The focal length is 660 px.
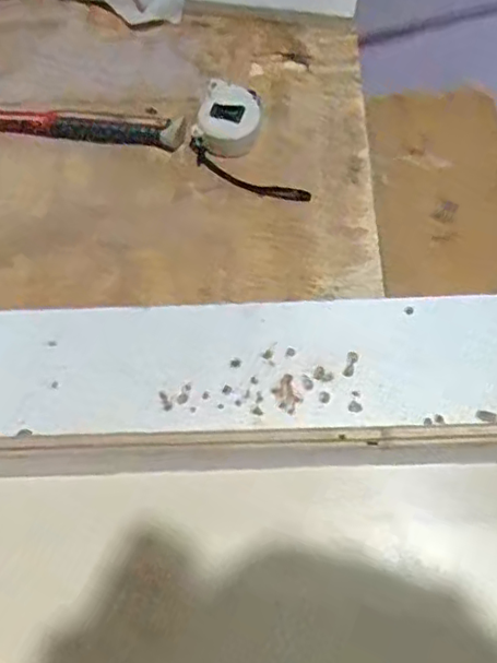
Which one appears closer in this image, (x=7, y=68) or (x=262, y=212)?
(x=262, y=212)

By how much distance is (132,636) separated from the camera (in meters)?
0.47

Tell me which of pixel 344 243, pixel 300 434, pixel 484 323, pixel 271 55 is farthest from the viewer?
pixel 271 55

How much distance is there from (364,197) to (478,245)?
116 mm

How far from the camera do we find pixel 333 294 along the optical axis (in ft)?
1.91

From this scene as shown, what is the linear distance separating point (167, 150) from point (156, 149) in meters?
0.01

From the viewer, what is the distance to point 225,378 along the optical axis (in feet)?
1.75

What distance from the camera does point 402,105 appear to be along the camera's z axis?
65.7 cm

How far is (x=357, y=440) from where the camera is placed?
46.7 centimetres

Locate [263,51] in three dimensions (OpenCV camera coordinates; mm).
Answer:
(17, -311, 732)

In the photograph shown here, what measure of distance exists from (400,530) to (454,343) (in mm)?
158

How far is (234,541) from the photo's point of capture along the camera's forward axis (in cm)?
49.4

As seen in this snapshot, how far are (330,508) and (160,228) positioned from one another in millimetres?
303

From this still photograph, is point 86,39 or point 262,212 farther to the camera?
point 86,39

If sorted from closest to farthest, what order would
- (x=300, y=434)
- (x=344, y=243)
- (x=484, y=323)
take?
(x=300, y=434)
(x=484, y=323)
(x=344, y=243)

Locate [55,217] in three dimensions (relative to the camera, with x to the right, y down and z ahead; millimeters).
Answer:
(-189, -111, 643)

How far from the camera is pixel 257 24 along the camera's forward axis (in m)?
0.74

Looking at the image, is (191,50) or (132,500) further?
(191,50)

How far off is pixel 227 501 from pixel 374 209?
309 millimetres

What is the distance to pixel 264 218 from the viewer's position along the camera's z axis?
0.62 meters

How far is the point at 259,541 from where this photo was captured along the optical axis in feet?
1.61

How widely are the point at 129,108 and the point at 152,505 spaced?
0.43m

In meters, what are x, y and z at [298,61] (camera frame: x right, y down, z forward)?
(0.055, -0.295, 0.719)
